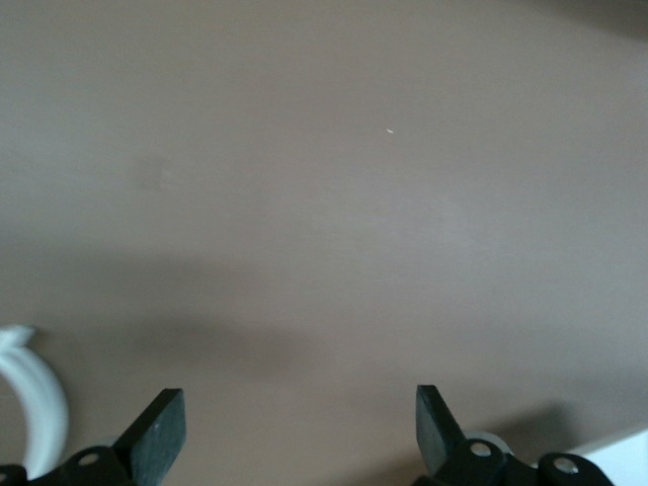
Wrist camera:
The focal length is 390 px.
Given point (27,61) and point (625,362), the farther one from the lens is point (625,362).
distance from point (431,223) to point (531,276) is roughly 11.4cm
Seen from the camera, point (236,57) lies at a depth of 34.4cm.
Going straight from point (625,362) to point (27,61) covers 61.9cm.
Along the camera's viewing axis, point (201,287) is 34.7cm out.
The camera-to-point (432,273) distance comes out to 36.9cm.
